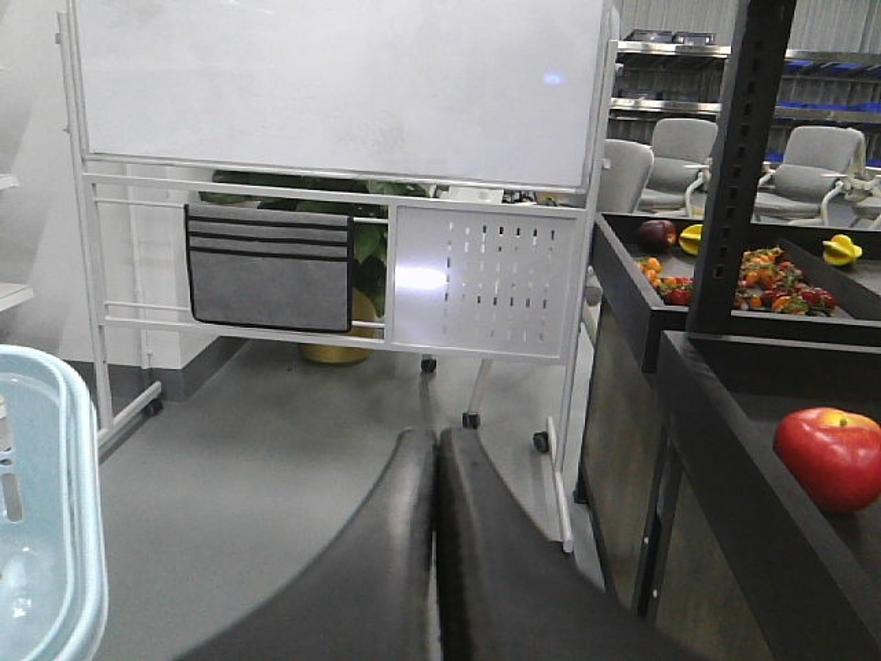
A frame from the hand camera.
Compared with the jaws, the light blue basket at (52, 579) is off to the left.
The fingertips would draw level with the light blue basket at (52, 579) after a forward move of 0.17 m.
